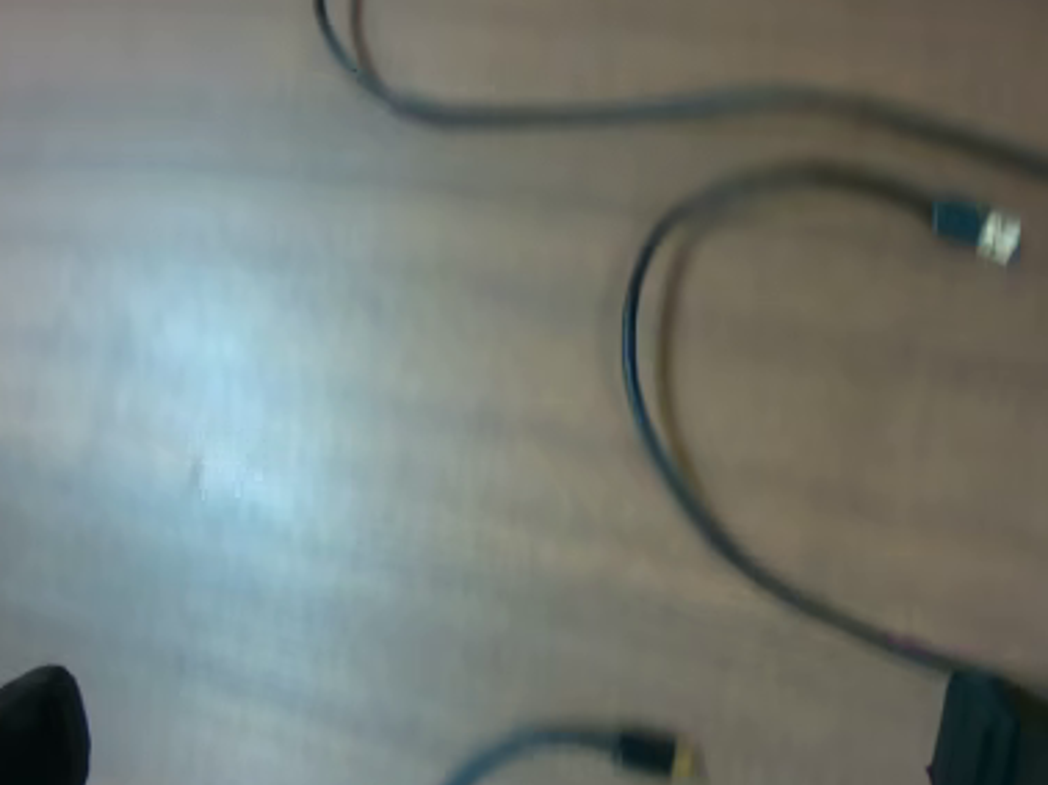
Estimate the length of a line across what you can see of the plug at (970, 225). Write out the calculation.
Actual size ≈ 3.5 cm
Endpoints: (932, 210), (1019, 245)
Size in pixels = √((1019 − 932)² + (245 − 210)²) = 94 px
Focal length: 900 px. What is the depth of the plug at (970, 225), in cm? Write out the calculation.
Distance = focal length × actual size ÷ size in pixels = 900 × 3.5 ÷ 94 = 33.5 cm
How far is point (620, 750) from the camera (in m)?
0.328
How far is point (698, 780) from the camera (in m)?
0.320
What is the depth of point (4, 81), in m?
0.503
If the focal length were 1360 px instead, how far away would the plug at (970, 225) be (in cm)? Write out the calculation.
Distance = focal length × actual size ÷ size in pixels = 1360 × 3.5 ÷ 94 = 50.6 cm
